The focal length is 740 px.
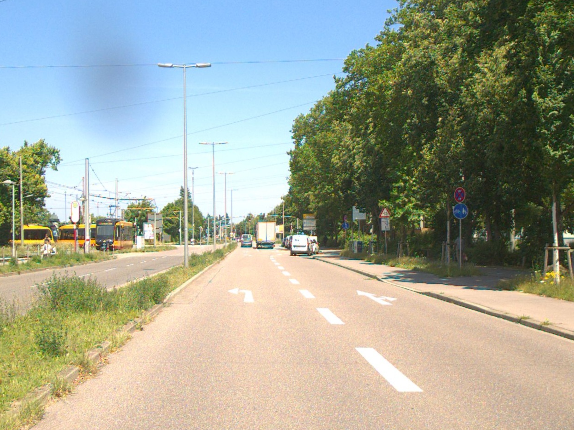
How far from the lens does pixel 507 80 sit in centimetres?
3189

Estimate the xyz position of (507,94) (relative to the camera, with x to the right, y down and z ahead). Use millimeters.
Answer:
(9291, -4867, 32071)

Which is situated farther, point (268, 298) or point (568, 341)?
point (268, 298)

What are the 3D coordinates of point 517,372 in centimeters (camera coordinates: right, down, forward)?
(268, 175, 880)

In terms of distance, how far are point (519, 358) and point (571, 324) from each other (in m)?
3.78

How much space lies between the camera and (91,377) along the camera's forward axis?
791 cm

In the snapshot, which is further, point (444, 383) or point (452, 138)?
point (452, 138)

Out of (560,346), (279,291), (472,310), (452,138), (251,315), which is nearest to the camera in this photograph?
(560,346)

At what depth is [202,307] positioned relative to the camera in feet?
53.3

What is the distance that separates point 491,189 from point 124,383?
36.2 m

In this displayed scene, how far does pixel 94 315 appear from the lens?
1298 cm

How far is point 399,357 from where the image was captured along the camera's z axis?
385 inches

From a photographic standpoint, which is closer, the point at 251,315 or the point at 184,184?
the point at 251,315

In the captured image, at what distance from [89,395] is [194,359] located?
236 cm

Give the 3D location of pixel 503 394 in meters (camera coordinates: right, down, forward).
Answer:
(2.15, 1.70, 7.47)

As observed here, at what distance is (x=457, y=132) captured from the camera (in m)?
36.0

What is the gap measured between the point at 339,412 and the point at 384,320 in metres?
7.92

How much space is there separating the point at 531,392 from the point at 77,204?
46348 millimetres

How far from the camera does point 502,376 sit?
8.48 meters

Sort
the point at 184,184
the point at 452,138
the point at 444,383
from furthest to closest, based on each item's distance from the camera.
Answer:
the point at 452,138, the point at 184,184, the point at 444,383

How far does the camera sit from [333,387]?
763 cm

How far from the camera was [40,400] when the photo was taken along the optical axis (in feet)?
20.3

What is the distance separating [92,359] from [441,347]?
5.12 metres
